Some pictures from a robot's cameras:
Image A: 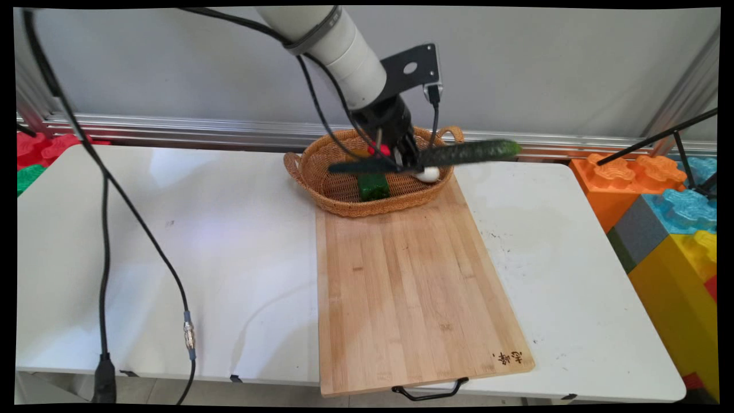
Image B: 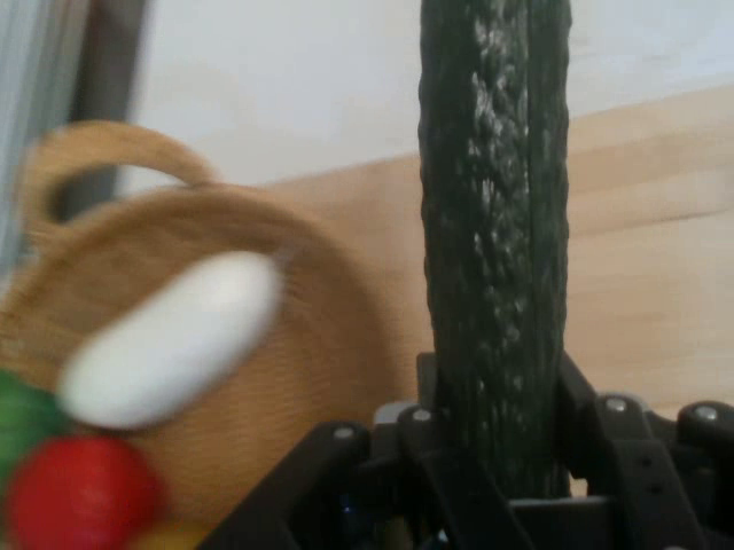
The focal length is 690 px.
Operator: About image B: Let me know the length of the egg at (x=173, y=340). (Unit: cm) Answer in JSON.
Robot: {"estimate_cm": 13.3}
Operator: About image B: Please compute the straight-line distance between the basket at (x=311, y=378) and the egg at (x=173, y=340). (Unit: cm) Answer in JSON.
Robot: {"estimate_cm": 7.9}
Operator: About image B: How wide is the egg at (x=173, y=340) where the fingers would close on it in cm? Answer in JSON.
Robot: {"estimate_cm": 5.9}
